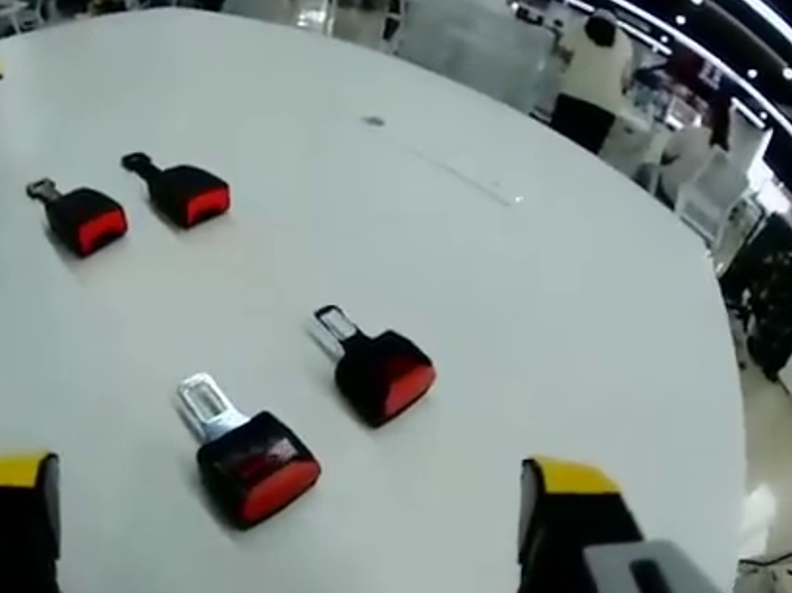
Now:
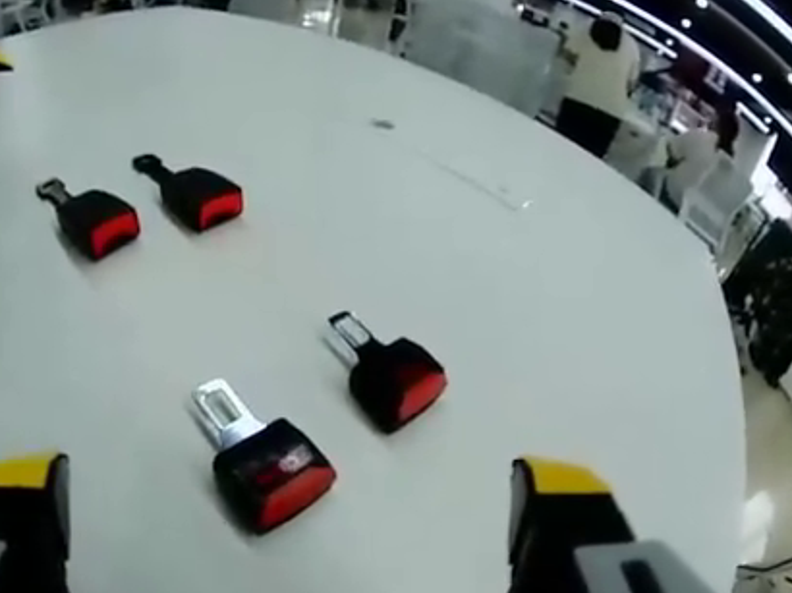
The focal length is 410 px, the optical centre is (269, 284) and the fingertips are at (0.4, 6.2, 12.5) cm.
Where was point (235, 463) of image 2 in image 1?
[218, 456]
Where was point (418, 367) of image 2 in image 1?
[405, 360]
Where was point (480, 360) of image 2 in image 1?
[469, 353]
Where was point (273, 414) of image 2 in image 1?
[257, 407]
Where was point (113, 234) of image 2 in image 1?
[100, 231]
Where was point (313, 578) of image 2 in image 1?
[303, 574]
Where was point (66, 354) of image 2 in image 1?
[54, 350]
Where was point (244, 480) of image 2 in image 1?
[226, 473]
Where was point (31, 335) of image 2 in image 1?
[20, 332]
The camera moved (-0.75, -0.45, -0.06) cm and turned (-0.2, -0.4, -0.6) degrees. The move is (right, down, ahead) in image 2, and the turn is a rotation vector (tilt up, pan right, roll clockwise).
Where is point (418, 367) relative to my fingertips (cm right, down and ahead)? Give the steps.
Match in image 1: (405, 360)
Lens distortion: too large to triangulate
Estimated depth ~ 22.3 cm
Right of the camera ~ 8.6 cm
Down from the camera ~ 4.9 cm
From the fingertips = (right, down, depth) - fingertips = (8.6, 4.9, 22.3) - (0.4, 6.2, 12.5) = (8.2, -1.3, 9.8) cm
Would closing now pinch that exact spot? no
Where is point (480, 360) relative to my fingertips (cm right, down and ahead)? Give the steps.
Match in image 1: (469, 353)
Lens distortion: too large to triangulate
Estimated depth ~ 27.3 cm
Right of the camera ~ 15.7 cm
Down from the camera ~ 5.7 cm
From the fingertips = (right, down, depth) - fingertips = (15.7, 5.7, 27.3) - (0.4, 6.2, 12.5) = (15.3, -0.5, 14.8) cm
Would closing now pinch that exact spot? no
